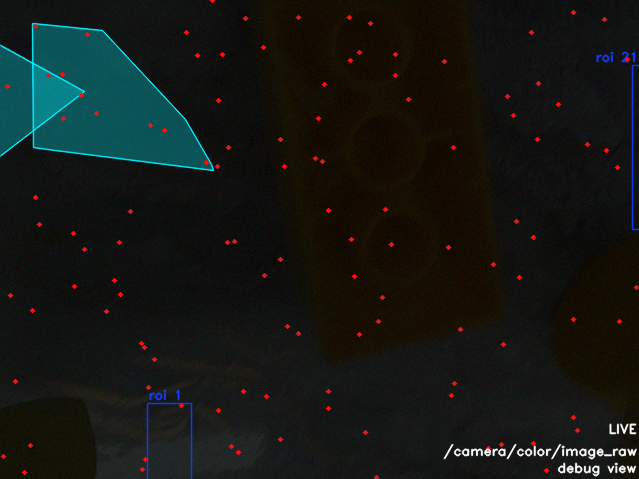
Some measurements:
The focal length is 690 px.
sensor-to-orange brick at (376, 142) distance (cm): 11.1
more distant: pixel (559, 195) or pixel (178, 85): pixel (559, 195)
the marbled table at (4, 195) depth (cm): 11.7
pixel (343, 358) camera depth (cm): 11.1
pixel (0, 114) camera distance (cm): 11.4
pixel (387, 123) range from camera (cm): 10.9
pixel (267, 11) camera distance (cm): 9.7
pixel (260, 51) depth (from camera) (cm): 10.8
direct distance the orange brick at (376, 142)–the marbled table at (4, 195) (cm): 6.3
